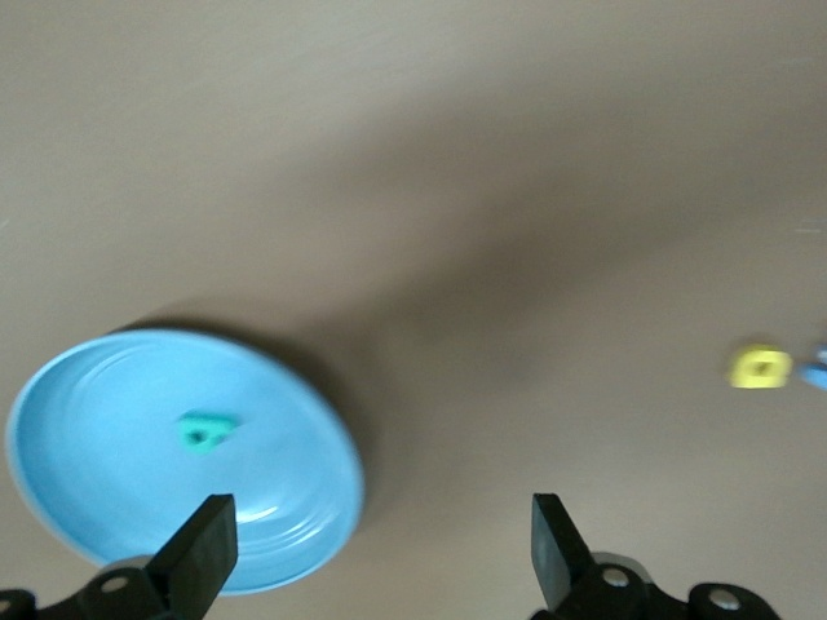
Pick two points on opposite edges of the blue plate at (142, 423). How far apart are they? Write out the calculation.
Real size ≈ 19.7 cm
Opposite edges: (12, 415), (363, 499)
Apparent size = √((363 − 12)² + (499 − 415)²) = 361 px
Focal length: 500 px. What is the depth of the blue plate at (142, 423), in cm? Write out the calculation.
Distance = focal length × real size / apparent size = 500 × 19.7 / 361 = 27.3 cm
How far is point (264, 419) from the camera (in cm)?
29.4
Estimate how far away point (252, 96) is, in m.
0.226
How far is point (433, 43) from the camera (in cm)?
21.7
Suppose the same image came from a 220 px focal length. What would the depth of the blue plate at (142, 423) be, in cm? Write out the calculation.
Distance = focal length × real size / apparent size = 220 × 19.7 / 361 = 12.0 cm
